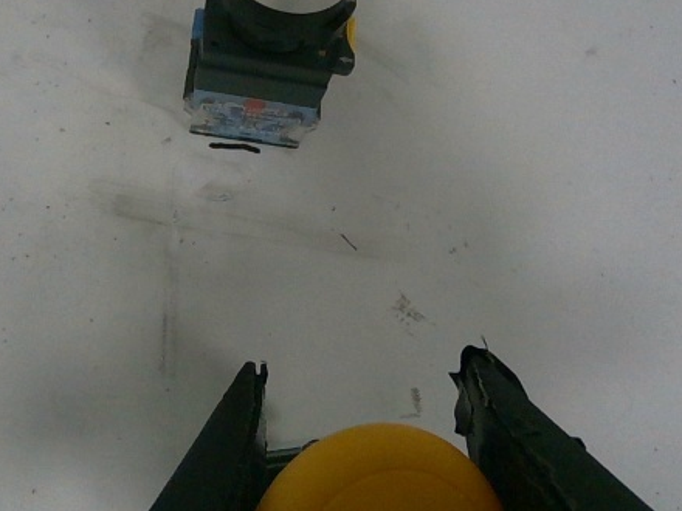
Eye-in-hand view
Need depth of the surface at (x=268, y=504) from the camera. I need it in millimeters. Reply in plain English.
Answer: Roughly 77 mm from the viewpoint.
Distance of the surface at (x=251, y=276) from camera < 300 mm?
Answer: yes
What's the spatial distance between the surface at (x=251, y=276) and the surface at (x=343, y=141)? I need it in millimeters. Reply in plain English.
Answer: That's roughly 52 mm.
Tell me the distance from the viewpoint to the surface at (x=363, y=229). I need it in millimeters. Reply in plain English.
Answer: The surface at (x=363, y=229) sits about 183 mm away.
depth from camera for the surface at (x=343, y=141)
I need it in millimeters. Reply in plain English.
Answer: I'd say 190 mm.
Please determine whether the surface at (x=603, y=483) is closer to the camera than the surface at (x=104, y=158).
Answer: yes
